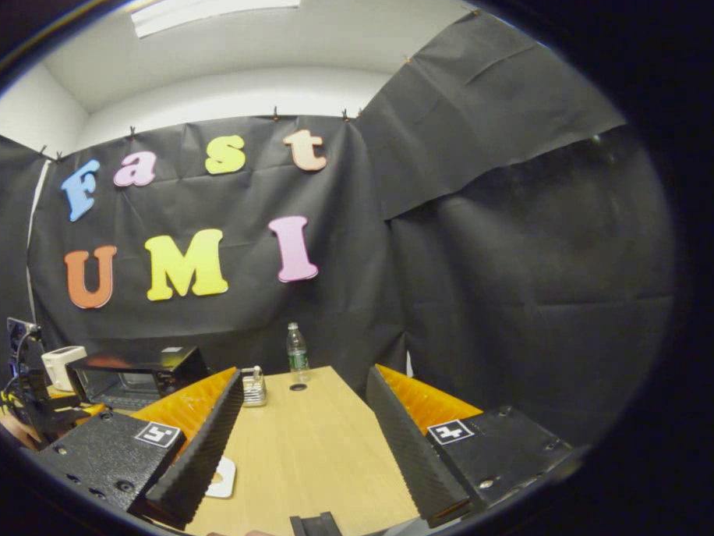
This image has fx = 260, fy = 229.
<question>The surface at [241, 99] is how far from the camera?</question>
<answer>115.9 centimeters</answer>
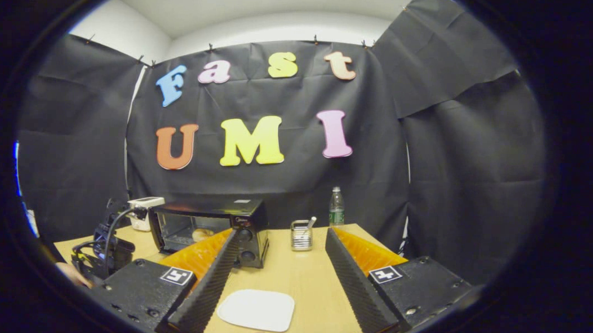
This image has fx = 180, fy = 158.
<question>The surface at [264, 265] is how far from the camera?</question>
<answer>46.2 centimeters</answer>
